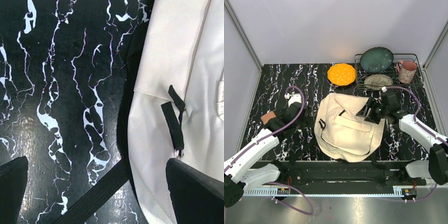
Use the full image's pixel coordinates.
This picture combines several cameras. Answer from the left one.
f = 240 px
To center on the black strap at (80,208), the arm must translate left.
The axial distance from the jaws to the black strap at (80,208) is 3.6 cm.
